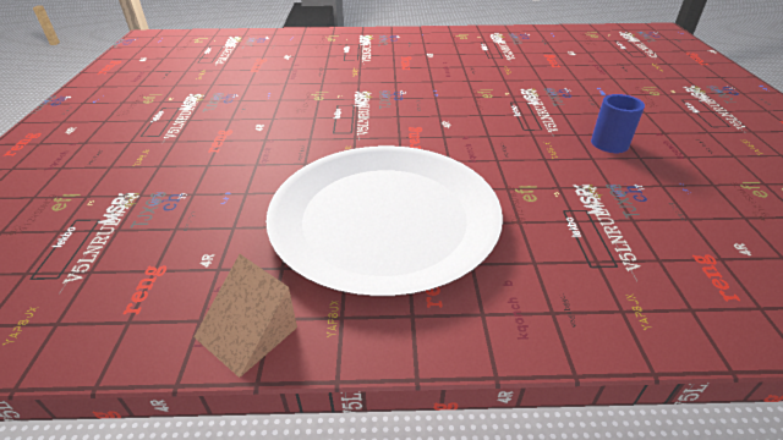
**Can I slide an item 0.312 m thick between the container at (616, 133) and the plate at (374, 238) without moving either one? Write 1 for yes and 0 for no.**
0

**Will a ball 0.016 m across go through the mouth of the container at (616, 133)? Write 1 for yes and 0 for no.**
1

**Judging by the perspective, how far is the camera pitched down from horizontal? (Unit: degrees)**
40

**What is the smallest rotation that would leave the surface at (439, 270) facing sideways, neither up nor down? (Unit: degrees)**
66

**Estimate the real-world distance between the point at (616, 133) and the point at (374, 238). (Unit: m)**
0.289

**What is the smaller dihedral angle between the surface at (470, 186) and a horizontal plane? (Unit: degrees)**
25

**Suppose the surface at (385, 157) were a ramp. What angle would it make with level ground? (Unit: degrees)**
25

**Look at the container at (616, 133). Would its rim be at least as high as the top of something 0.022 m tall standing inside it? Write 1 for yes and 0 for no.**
1

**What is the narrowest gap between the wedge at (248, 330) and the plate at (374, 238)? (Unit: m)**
0.029

